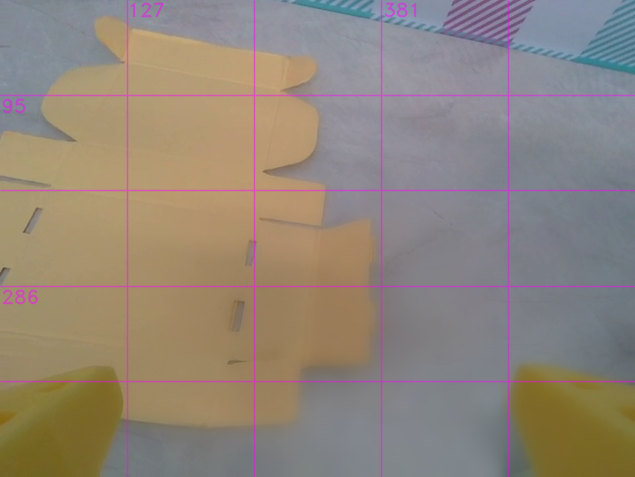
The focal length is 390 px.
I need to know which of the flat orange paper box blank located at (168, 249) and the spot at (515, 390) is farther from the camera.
the flat orange paper box blank located at (168, 249)

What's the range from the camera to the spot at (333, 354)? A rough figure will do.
about 0.23 m

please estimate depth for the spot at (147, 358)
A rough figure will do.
about 0.22 m

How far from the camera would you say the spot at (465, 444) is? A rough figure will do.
about 0.22 m

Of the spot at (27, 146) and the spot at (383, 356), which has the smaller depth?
the spot at (383, 356)

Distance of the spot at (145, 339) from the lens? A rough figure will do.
about 0.23 m

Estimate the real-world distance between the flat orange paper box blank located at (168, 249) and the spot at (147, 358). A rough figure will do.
about 0.07 m

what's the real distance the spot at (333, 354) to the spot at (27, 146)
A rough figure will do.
about 0.27 m

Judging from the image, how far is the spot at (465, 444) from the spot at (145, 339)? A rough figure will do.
about 0.20 m

